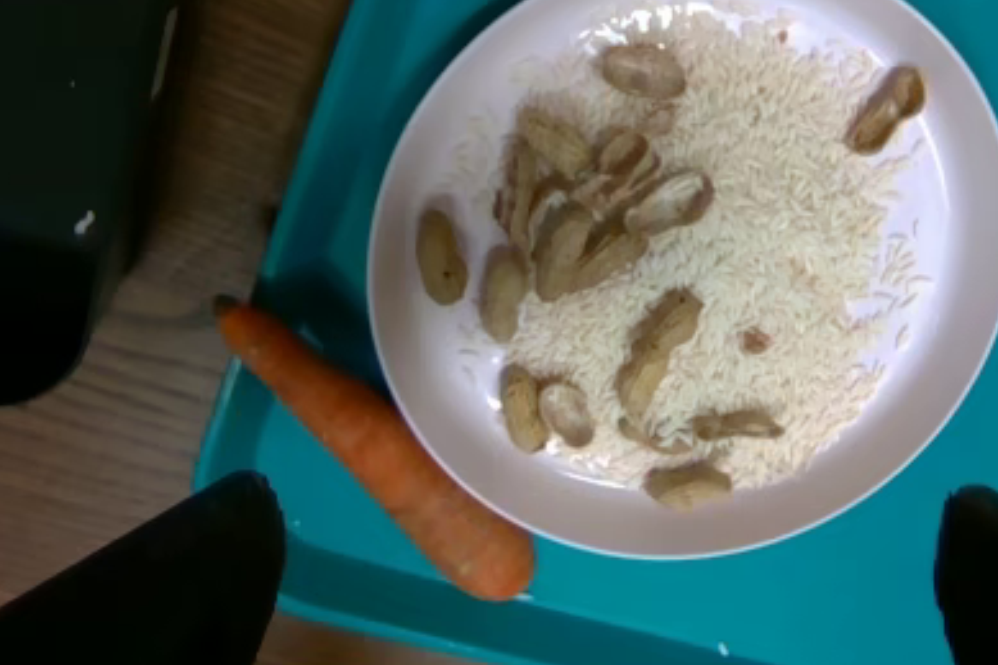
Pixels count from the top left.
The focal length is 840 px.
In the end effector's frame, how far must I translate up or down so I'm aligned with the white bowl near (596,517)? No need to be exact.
down by 13 centimetres
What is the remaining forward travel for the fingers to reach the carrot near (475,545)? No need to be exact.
about 11 centimetres
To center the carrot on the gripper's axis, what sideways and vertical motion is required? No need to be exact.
left by 4 centimetres, then down by 12 centimetres
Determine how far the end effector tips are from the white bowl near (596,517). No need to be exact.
about 18 centimetres
